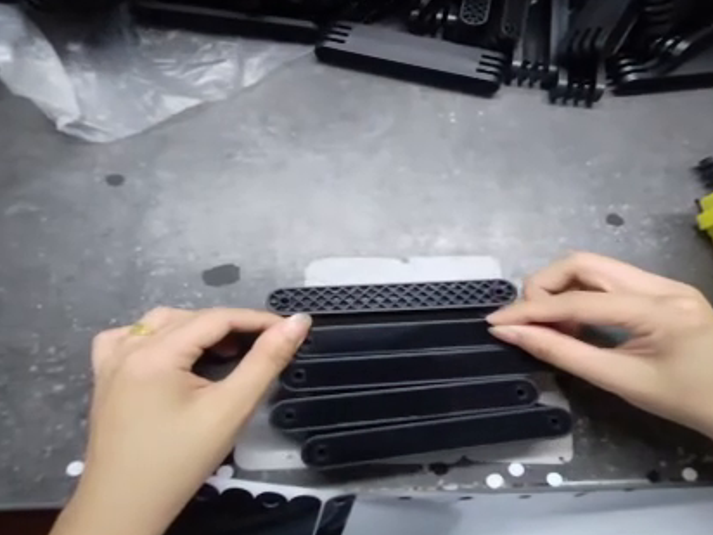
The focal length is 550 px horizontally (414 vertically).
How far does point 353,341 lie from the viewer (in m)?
0.291

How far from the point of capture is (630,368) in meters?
0.246

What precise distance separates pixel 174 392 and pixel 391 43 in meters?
0.321

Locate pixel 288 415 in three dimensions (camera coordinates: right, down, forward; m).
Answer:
(-0.033, 0.094, 0.276)

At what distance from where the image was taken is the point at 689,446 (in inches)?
12.14

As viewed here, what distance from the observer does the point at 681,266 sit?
0.347m

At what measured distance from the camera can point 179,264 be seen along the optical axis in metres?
0.338

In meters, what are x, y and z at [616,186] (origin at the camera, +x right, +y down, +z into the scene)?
(0.178, -0.073, 0.364)

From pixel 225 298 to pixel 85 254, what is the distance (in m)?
0.091

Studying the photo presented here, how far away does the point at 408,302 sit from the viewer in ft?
0.974

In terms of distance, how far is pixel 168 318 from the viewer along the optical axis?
0.288 metres

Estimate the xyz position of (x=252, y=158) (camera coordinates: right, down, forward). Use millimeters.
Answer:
(-69, -96, 362)

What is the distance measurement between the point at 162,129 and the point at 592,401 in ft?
1.150

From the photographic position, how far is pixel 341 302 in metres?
0.296

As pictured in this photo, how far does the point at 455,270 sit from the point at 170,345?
0.174 m

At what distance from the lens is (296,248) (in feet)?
1.123
